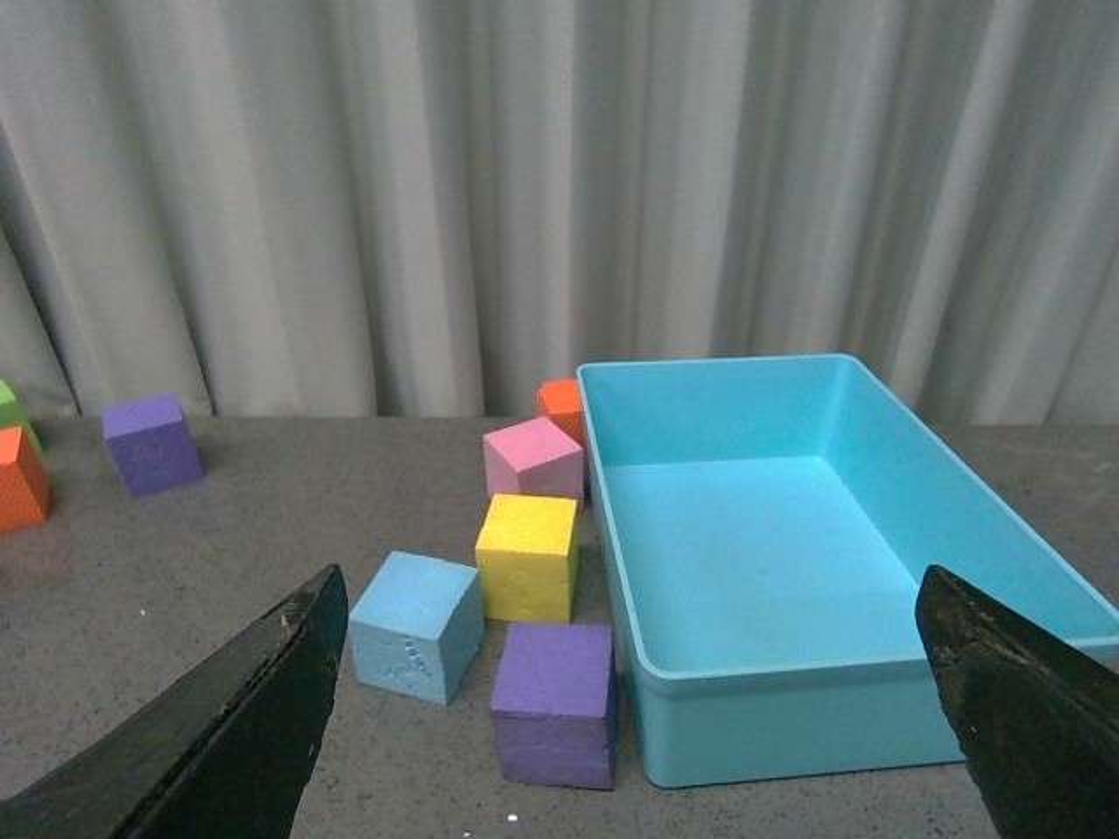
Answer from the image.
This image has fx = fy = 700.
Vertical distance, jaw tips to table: 11.0 inches
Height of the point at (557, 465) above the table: 2.3 inches
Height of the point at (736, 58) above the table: 13.0 inches
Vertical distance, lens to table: 13.8 inches
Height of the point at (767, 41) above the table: 13.5 inches
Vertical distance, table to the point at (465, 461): 0.0 inches
